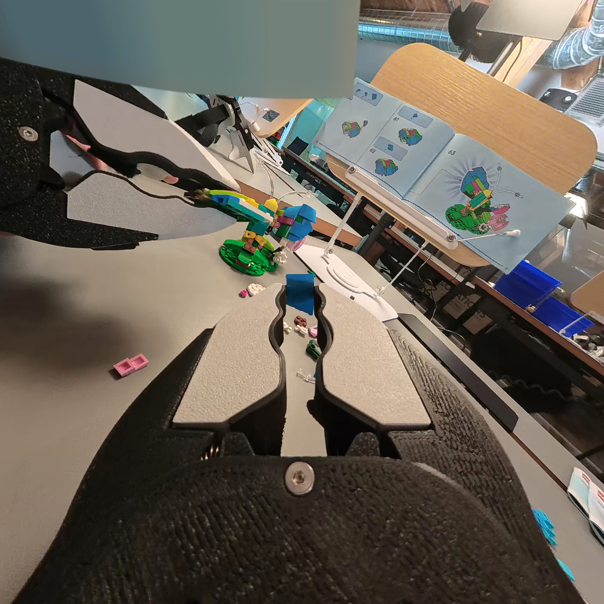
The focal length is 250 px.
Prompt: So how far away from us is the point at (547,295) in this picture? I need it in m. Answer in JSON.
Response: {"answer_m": 1.361}

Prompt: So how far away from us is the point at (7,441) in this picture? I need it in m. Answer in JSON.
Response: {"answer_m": 0.105}

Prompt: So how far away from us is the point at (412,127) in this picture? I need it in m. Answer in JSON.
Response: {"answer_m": 0.400}

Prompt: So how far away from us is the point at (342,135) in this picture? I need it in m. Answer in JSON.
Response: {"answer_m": 0.436}

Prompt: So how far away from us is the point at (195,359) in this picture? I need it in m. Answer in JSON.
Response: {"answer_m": 0.082}

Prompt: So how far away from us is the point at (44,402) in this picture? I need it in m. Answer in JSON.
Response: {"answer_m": 0.120}

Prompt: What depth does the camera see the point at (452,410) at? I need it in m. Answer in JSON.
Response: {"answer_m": 0.067}

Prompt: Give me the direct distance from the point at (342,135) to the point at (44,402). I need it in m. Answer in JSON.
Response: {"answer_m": 0.499}

